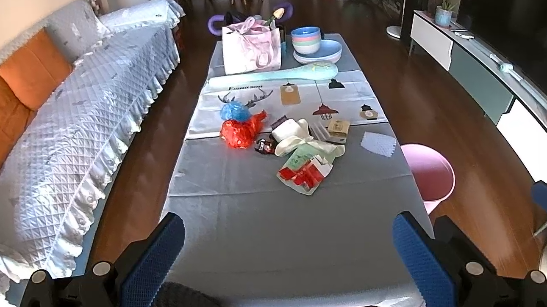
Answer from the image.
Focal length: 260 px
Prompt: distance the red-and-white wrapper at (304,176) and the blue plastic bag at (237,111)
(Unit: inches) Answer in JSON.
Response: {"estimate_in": 10}

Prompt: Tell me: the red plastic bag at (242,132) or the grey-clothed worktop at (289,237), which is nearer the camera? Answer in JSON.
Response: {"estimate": "grey-clothed worktop"}

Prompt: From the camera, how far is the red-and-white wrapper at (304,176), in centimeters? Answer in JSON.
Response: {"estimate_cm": 57}

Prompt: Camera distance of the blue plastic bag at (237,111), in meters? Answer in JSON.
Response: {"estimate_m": 0.69}

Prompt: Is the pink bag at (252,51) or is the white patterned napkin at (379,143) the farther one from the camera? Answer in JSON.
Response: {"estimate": "pink bag"}

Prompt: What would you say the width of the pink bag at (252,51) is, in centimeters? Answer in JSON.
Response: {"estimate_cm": 20}

